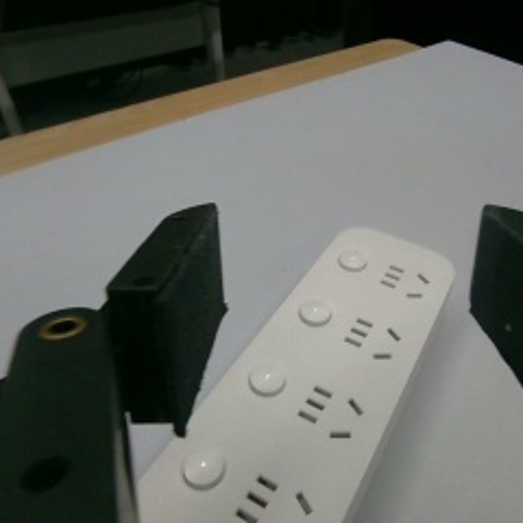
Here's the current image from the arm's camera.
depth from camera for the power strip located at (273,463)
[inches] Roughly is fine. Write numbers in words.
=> Seven inches
